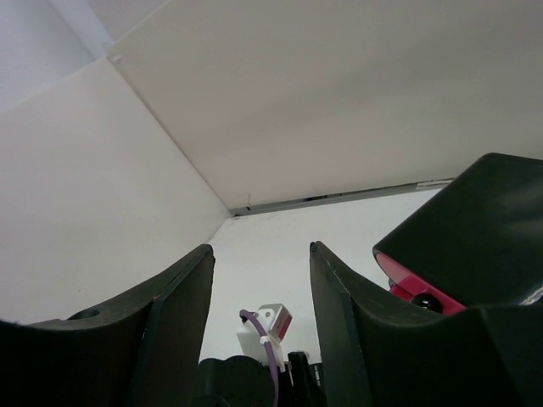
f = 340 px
Q: Is the surface at (131,86) in front of the surface at (348,287), as seen from the camera? Return a boolean.
A: False
Q: So how far away from us is the surface at (355,319) in this picture? Answer in a sentence.
A: The distance from the camera to the surface at (355,319) comes out to 7.0 cm.
Q: Say which is nearer to the lens: the surface at (316,61) or the surface at (162,322). Answer in a sentence.
A: Between the surface at (162,322) and the surface at (316,61), the nearer to the camera turns out to be the surface at (162,322).
